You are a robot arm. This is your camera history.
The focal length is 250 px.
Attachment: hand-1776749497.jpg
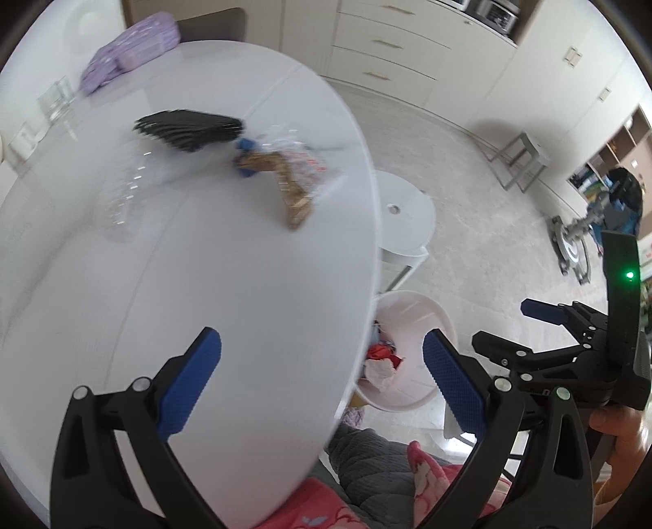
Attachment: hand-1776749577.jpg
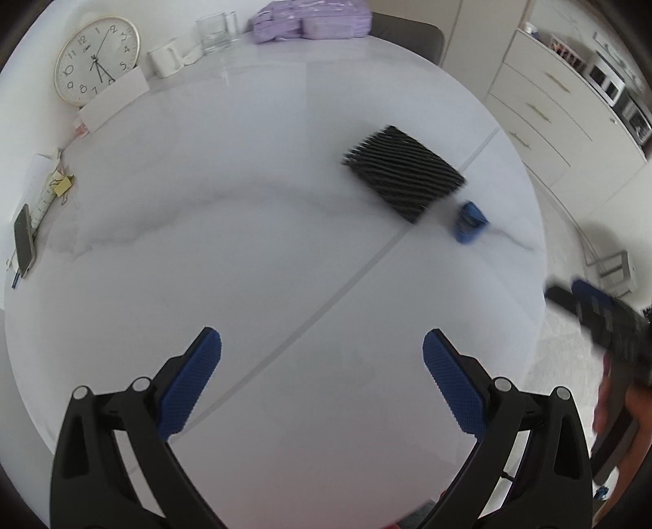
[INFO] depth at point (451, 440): 188 mm
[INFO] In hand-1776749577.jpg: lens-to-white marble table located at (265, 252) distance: 255 mm
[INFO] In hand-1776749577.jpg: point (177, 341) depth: 221 mm
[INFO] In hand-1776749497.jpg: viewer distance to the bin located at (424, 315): 539 mm
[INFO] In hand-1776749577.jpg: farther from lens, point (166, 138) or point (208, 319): Point (166, 138)
